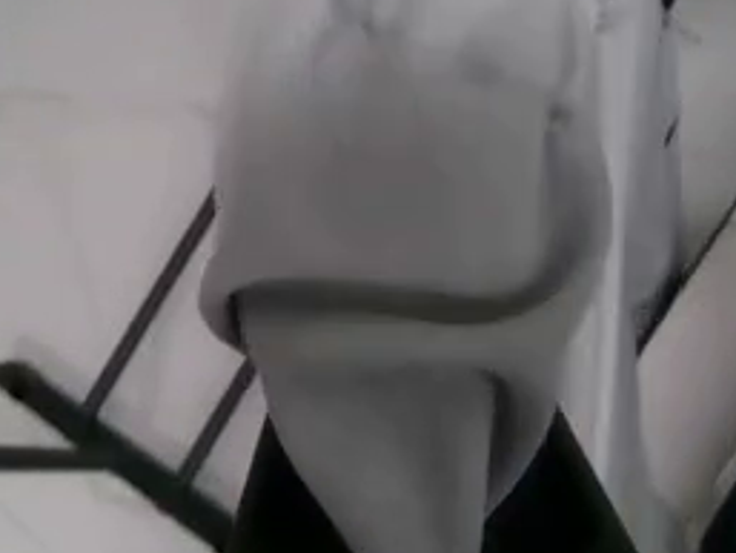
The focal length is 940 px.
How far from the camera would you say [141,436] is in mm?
1033

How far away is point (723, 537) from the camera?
2.160ft

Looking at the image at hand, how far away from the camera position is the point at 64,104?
1.16 meters

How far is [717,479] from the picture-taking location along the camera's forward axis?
66.0cm

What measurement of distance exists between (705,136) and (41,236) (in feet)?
2.50

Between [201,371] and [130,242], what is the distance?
0.18 meters

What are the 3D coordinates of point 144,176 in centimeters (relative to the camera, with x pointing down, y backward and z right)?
(-11.9, -110.6, -26.8)

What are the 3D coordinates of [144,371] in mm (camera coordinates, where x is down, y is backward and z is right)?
(109, -1050, -255)

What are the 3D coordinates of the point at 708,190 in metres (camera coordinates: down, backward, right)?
(-0.085, -0.951, 0.337)

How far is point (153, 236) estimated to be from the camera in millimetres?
1086

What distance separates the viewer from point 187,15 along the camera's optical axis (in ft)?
3.75

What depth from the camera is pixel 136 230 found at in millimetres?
1094

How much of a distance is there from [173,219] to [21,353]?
247mm

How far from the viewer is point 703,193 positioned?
37.50 inches

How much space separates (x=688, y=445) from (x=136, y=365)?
623 millimetres

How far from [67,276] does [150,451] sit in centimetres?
24.2

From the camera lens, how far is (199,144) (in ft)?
3.62
